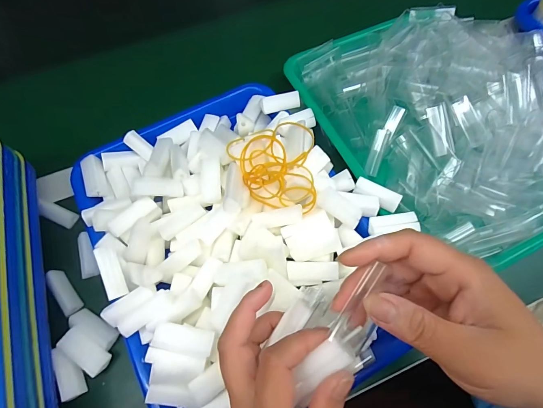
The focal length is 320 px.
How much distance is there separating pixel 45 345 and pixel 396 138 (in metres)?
0.39

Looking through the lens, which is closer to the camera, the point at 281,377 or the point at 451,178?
the point at 281,377

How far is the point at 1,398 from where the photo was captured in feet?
0.71

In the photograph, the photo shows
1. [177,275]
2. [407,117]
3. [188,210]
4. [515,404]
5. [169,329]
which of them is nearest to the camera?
[515,404]

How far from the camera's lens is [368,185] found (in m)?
0.32

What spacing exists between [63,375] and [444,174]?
0.41 meters

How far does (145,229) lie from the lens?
0.949 ft

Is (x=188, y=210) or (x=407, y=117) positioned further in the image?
(x=407, y=117)

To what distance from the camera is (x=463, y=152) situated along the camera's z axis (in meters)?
0.33

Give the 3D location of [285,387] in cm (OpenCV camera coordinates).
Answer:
(0.7, 9.5, 16.6)

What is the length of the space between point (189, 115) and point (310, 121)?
14.2 centimetres

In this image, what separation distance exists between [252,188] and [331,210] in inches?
2.99

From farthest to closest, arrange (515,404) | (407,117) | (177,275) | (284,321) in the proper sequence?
(407,117) → (177,275) → (284,321) → (515,404)

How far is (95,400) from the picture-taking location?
284mm

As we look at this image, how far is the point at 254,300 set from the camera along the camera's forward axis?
0.662ft

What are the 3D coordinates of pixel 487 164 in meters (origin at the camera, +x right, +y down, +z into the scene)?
(0.216, -0.039, 0.317)

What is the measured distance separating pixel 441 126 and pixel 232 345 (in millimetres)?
308

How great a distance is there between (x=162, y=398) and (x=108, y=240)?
0.15 meters

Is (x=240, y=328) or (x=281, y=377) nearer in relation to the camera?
(x=281, y=377)

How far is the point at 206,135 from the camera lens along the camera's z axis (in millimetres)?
340

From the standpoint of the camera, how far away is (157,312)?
10.29 inches

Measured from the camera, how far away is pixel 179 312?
263 mm

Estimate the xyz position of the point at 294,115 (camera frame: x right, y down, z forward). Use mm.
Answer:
(26, -99, 358)
